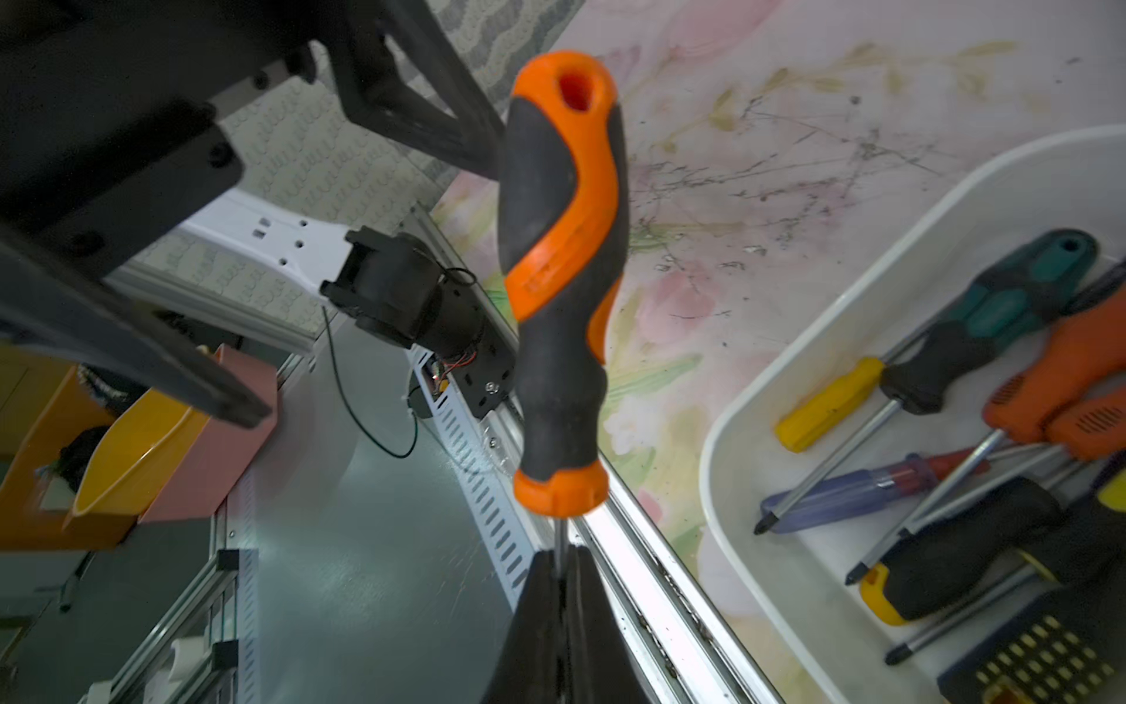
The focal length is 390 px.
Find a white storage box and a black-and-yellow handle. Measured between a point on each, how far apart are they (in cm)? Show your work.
White storage box: pixel (971, 230), depth: about 21.0 cm
Black-and-yellow handle: pixel (565, 203), depth: about 6.6 cm
Difference in the image plane: about 22.3 cm
Depth difference = 21.0 - 6.6 = 14.4 cm
Distance = sqrt(difference in the image plane^2 + depth difference^2) = sqrt(22.3^2 + 14.4^2) = 26.5 cm
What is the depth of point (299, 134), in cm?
52.9
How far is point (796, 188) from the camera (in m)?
0.305
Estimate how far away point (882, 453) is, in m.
0.222
